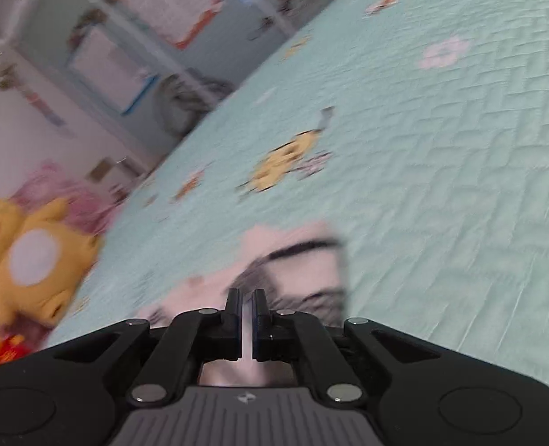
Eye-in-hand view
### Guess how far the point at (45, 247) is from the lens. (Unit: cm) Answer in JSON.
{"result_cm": 98.6}

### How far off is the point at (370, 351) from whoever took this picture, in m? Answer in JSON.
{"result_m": 0.074}

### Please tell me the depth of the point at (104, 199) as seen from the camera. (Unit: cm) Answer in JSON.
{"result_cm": 157.3}

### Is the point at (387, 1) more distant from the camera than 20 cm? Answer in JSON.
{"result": true}

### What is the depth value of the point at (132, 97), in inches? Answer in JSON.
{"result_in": 79.1}

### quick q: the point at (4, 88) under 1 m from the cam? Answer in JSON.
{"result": false}

